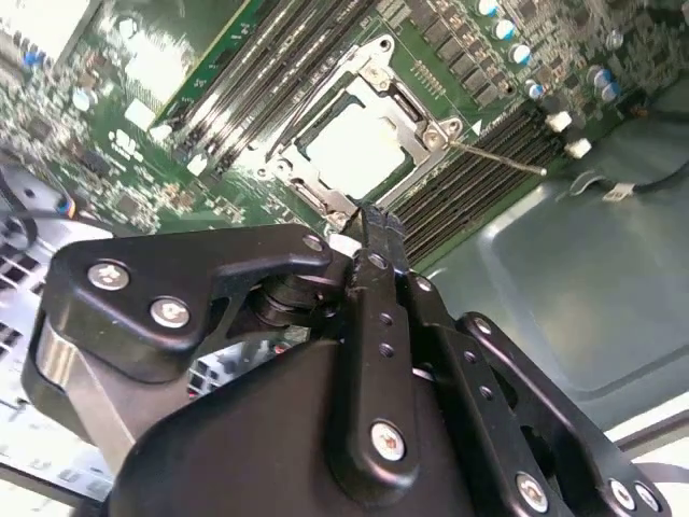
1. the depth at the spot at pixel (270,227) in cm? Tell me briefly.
Around 10.9cm.
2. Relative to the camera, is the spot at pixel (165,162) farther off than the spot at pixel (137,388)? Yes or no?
Yes
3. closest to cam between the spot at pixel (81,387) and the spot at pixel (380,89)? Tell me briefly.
The closer one is the spot at pixel (81,387).
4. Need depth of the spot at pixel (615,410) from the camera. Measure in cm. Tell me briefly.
The camera is 14.7cm from the spot at pixel (615,410).
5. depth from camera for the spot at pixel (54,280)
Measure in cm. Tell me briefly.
6.6cm from the camera.
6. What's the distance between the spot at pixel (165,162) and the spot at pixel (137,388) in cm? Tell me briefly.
It comes to 20.1cm.
